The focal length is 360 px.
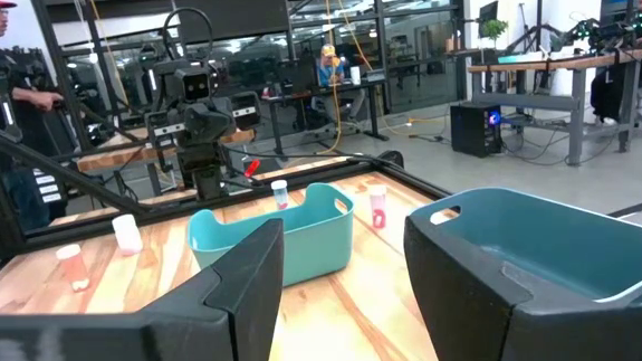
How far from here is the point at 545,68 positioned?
2685 mm

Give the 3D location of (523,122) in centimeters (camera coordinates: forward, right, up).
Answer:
(321.6, 179.5, 51.7)

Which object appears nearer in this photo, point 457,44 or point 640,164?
point 640,164

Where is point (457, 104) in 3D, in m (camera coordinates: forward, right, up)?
(3.451, 1.296, 0.725)

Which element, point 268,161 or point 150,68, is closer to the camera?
point 150,68

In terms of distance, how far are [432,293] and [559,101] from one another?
3.346 meters

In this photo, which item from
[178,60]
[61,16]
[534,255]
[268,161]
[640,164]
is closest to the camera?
[534,255]

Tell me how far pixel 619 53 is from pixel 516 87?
821 mm

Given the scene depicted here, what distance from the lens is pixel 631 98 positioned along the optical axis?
2.726 metres

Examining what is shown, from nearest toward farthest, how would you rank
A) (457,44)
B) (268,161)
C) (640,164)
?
(268,161) < (640,164) < (457,44)

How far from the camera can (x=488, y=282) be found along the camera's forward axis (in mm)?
70

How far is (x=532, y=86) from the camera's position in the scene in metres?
3.360

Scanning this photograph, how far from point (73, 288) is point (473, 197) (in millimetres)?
543

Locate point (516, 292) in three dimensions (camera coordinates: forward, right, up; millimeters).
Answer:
(65, 35, -20)

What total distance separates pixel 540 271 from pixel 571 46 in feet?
10.805

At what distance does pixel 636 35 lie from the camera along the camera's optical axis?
8.738ft

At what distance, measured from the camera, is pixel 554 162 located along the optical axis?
9.367 ft

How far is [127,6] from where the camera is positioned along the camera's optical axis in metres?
3.799

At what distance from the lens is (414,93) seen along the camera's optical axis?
4920 mm

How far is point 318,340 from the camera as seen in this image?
339mm

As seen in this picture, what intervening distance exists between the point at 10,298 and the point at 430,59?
5082 mm

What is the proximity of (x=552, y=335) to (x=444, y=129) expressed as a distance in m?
4.476

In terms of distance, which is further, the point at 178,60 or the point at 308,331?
the point at 178,60
